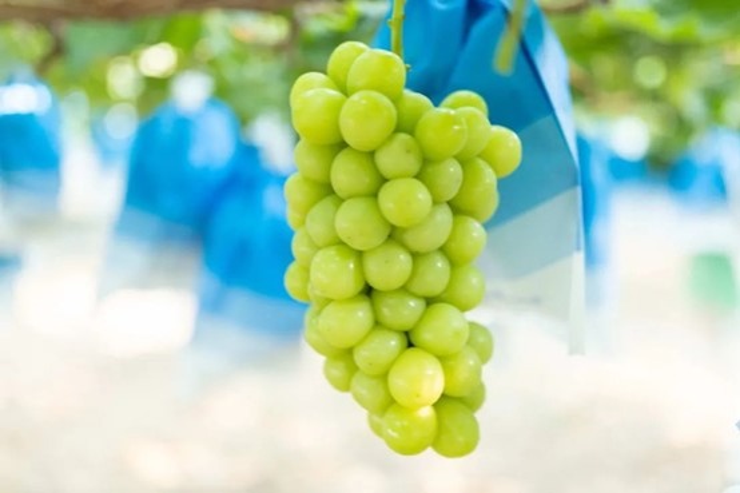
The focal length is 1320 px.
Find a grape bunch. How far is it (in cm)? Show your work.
Location: (393, 242)
Opposite edges: (365, 46), (421, 450)
Size in the image = √((421 − 365)² + (450 − 46)²) = 408 px
Physical size ≈ 20.5 cm
Distance from the camera = focal length × physical size ÷ size in the image = 1320 × 20.5 ÷ 408 = 66.3 cm
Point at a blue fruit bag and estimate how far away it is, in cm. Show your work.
Location: (249, 261)
Opposite edges: (251, 148), (251, 349)
Size in the image = 349 − 148 = 201 px
Physical size ≈ 19.3 cm
Distance from the camera = focal length × physical size ÷ size in the image = 1320 × 19.3 ÷ 201 = 126.7 cm
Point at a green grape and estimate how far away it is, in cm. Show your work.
Location: (477, 190)
Opposite edges: (476, 218), (477, 158)
Size in the image = √((477 − 476)² + (218 − 158)²) = 60 px
Physical size ≈ 3.1 cm
Distance from the camera = focal length × physical size ÷ size in the image = 1320 × 3.1 ÷ 60 = 68.2 cm
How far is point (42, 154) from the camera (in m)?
1.65
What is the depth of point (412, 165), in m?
0.64
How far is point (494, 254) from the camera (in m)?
0.85
